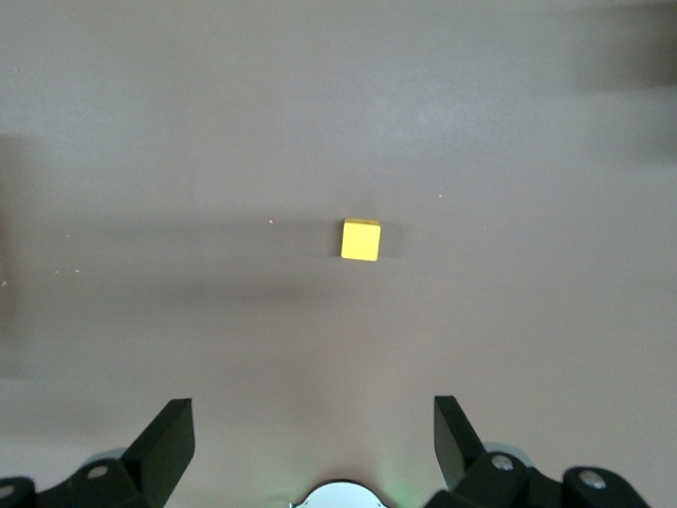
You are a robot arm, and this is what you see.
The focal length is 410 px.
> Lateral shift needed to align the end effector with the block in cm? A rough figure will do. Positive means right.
4
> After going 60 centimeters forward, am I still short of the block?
No
